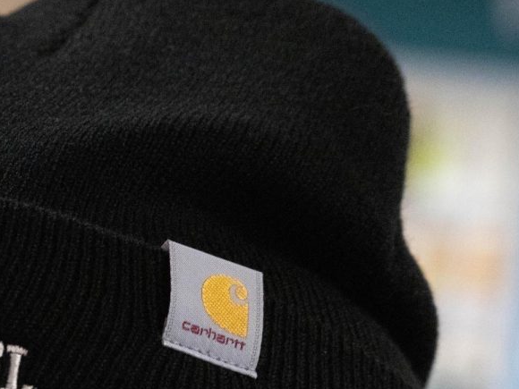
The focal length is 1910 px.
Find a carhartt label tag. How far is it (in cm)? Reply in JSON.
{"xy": [214, 309], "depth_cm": 48.7}
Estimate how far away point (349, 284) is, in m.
0.537
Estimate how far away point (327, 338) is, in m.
0.501
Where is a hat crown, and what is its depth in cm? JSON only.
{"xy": [151, 120], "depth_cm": 51.9}
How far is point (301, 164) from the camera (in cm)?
52.1
